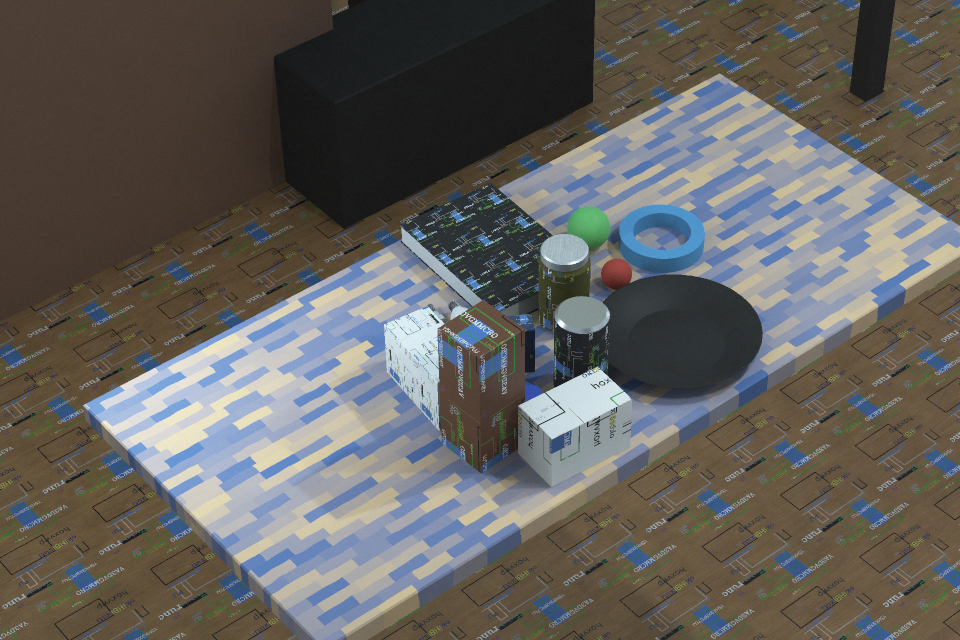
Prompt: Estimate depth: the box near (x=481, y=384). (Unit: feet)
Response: 8.0 ft.

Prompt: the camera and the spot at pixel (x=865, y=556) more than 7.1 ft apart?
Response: Yes.

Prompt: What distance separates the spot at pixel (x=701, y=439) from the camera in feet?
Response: 12.7 ft.

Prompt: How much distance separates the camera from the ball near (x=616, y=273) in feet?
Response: 9.0 ft.

